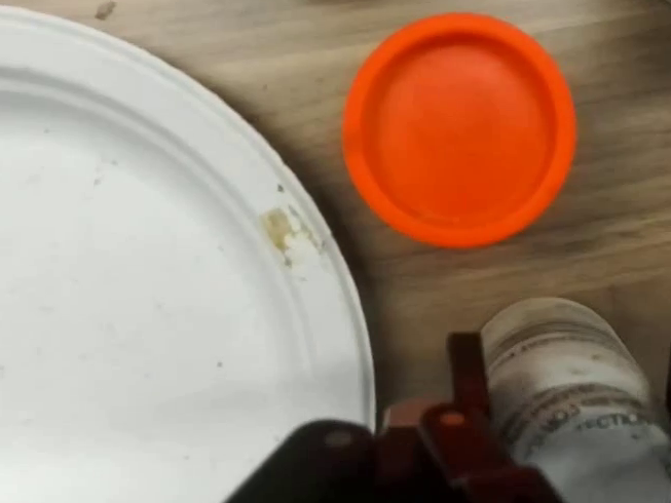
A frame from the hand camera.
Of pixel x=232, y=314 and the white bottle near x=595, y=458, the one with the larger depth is pixel x=232, y=314.
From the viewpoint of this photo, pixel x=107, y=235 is 24 cm away.
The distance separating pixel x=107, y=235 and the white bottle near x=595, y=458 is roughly 16 cm.
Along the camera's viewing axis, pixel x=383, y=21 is 22 cm out.
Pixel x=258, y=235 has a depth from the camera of 22 cm.
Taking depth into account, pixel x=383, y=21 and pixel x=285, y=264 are 7 cm apart.
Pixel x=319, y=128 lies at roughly 22 cm from the camera.
